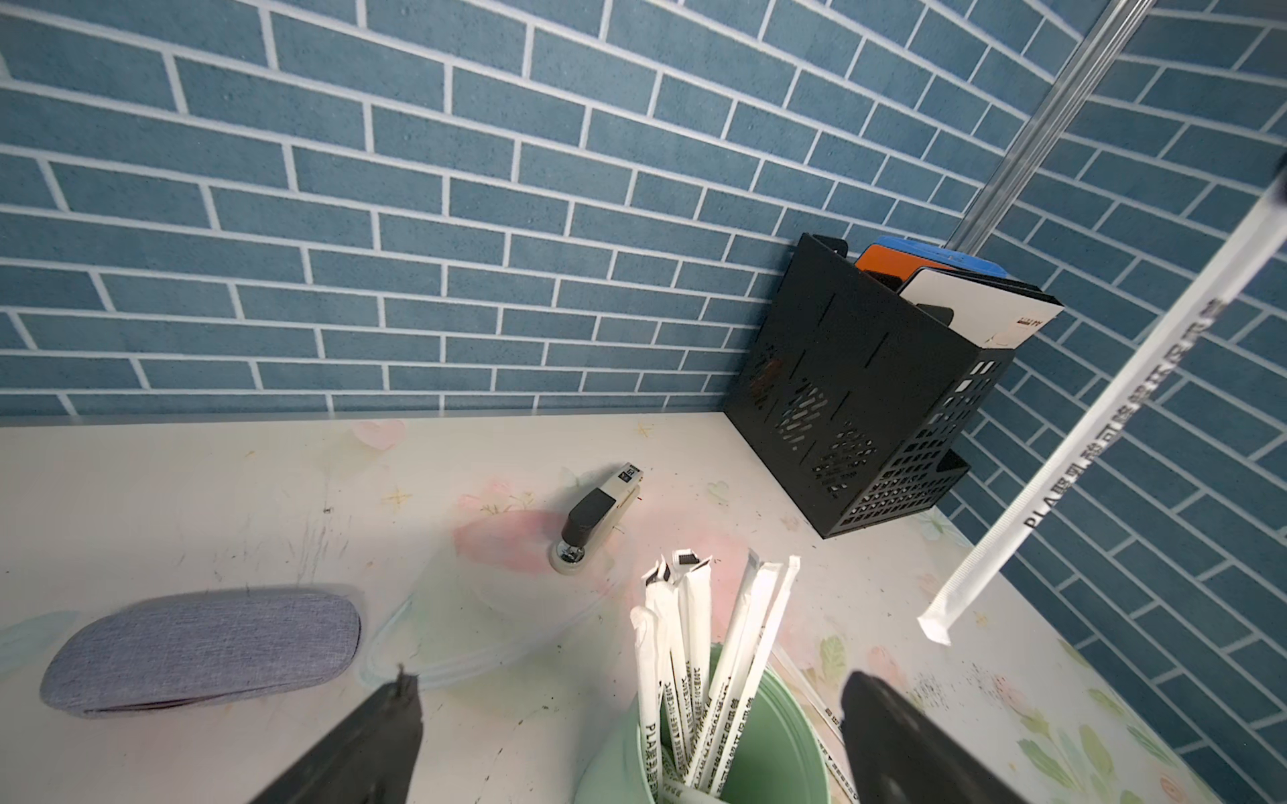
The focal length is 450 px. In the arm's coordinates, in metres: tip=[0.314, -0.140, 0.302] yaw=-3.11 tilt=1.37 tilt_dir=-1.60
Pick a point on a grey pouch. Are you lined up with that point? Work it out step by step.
Grey pouch: pixel (225, 646)
Where the gripper would land if lowered vertically: below the image
Offset right in the image ≈ -0.207 m
Offset up in the image ≈ 0.111 m
Image right, in the arm's axes = (cos(yaw), sin(yaw)) = (cos(-3.11), sin(-3.11)) = (-1.000, -0.032)
Image up, in the arm's axes = (-sin(yaw), cos(yaw)) = (0.032, -1.000)
Move = offset right × image right + offset up × image up = -0.207 × (-1.000, -0.032) + 0.111 × (0.032, -1.000) = (0.211, -0.104) m
New position = tip + move = (0.314, -0.140) + (0.211, -0.104) = (0.525, -0.244) m
Length of the move = √(0.211² + (-0.104)²) = 0.235 m
Lined up (within 0.02 m)? 0.235 ≥ 0.02, so no
